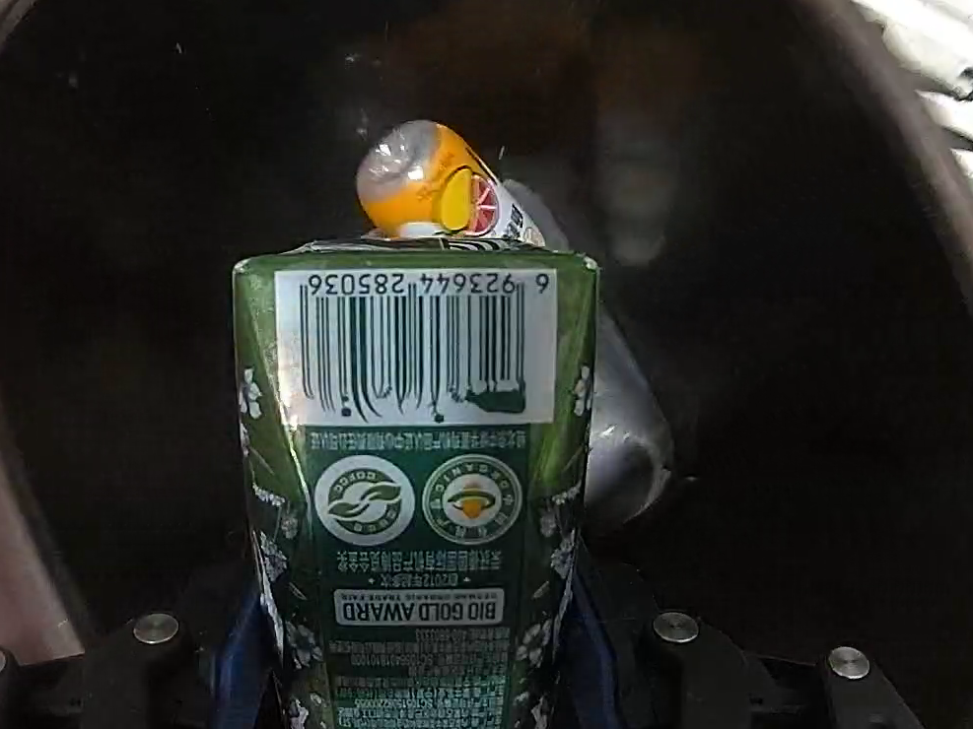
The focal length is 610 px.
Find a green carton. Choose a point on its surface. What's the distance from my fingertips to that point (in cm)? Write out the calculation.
Where the fingertips would meet: pixel (416, 517), depth ≈ 13.1 cm
Green carton: pixel (413, 385), depth ≈ 7.5 cm
Forward = object depth - fingertip depth = 7.5 - 13.1 = -5.6 cm
Right of the fingertips ≈ 0.0 cm
Down from the fingertips ≈ -3.2 cm
Straight-line distance = √(forward² + right² + down²) = √((-5.6)² + 0.0² + (-3.2)²) = 6.4 cm
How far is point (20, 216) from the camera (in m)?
0.14
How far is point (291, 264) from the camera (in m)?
0.07
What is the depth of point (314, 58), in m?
0.21
